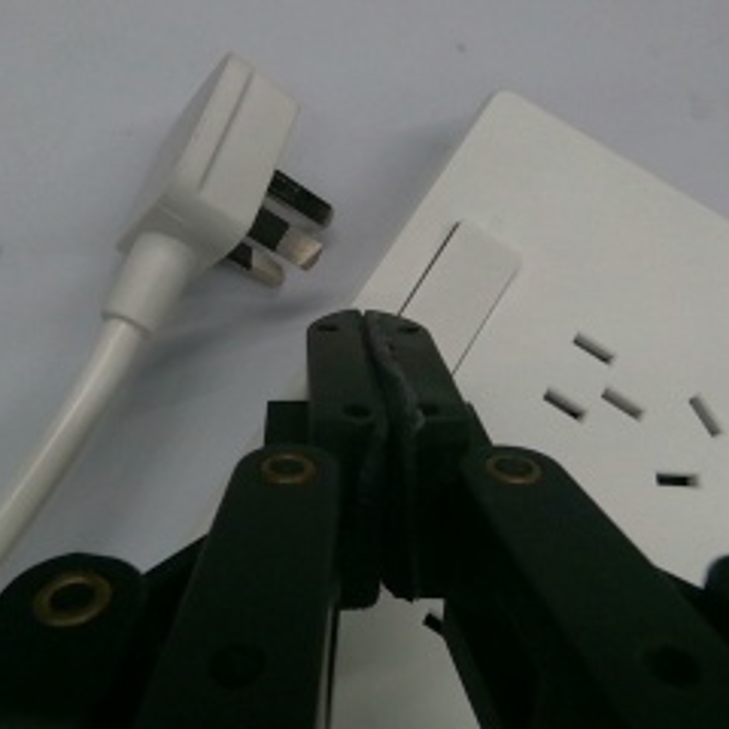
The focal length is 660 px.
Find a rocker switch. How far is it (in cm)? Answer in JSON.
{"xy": [466, 280], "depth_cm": 12.0}
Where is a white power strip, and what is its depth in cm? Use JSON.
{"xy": [642, 290], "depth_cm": 12.4}
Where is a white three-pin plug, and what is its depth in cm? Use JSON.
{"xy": [232, 162], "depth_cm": 11.4}
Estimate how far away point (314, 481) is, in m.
0.07
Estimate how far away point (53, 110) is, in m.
0.15
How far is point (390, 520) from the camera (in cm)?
7.9
